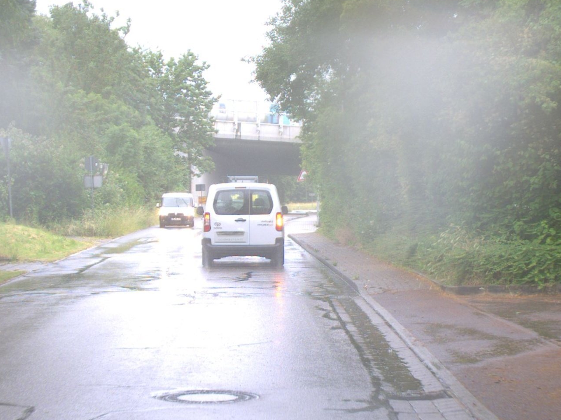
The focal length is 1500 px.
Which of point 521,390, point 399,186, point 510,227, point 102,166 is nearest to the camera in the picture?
point 521,390

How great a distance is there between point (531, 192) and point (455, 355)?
8.92 m

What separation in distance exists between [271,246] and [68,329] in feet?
48.9

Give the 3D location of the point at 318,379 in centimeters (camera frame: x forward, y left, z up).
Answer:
(1249, -31, -140)

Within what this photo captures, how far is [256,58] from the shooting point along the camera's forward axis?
138ft

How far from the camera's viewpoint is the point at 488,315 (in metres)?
18.3

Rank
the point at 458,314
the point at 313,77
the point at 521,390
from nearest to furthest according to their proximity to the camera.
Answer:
the point at 521,390 < the point at 458,314 < the point at 313,77

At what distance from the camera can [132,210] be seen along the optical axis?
61845 millimetres

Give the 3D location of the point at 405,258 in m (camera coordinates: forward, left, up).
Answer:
(29.80, -2.49, -0.95)

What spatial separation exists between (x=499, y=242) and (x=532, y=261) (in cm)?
112

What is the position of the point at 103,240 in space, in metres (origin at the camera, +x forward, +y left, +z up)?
(46.67, 5.51, -0.96)

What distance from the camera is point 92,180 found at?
2300 inches

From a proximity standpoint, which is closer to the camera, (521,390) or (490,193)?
(521,390)

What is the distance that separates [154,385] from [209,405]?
1351mm

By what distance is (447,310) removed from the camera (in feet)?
63.0

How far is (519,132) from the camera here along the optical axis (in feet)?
74.8

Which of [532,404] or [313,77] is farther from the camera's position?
[313,77]

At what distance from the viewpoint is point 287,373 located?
12660 millimetres

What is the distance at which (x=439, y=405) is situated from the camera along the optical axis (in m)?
10.9

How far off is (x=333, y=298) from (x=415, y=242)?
862cm

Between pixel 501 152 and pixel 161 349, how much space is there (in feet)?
31.1

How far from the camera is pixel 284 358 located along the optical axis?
13860mm

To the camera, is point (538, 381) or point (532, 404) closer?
point (532, 404)
